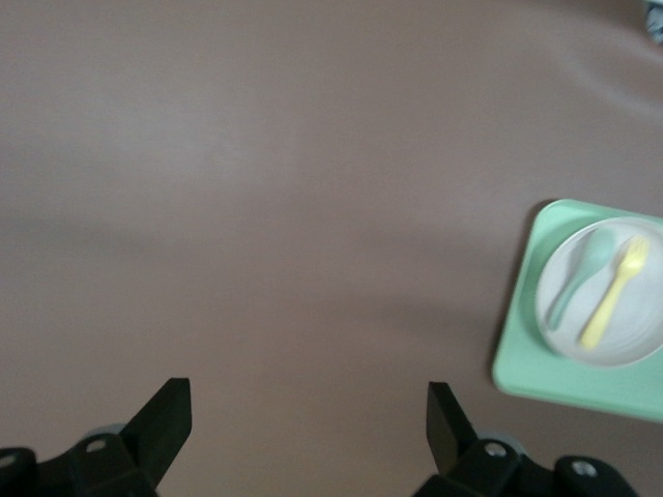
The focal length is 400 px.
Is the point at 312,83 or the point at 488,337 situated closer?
the point at 312,83

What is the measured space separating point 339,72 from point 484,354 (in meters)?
0.413

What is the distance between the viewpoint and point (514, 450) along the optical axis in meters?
0.105

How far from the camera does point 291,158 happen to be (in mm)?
501

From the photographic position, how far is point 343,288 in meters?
0.526

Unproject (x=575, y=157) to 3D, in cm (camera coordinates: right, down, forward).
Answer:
(30.8, -12.2, 50.9)

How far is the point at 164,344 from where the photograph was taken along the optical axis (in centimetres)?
53.2

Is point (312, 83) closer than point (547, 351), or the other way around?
point (312, 83)

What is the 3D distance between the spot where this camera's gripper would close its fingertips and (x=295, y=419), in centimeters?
42.5

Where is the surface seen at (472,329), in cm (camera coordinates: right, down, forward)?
(18.6, 10.3, 53.9)

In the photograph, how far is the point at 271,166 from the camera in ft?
1.645

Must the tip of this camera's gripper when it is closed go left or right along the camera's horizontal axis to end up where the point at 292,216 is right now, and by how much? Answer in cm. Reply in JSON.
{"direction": "left", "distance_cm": 4.3}

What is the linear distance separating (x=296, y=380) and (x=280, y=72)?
39.7 centimetres

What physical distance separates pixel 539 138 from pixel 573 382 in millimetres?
334

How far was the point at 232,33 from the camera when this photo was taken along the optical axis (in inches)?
18.85

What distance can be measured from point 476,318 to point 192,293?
377 mm

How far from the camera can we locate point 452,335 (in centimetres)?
54.0

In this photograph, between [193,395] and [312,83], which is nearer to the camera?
[312,83]

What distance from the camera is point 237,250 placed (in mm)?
515

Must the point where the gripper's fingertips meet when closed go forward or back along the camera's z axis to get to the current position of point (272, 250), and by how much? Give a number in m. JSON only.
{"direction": "forward", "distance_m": 0.352}

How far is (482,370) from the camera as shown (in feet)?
1.796

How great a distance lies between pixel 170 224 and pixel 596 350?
0.584 metres

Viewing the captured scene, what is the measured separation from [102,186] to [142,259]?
0.337ft

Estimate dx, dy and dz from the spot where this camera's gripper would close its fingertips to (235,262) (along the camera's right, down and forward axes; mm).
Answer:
(-117, -50, 353)

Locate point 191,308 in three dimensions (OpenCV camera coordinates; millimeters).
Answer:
(-188, 72, 525)
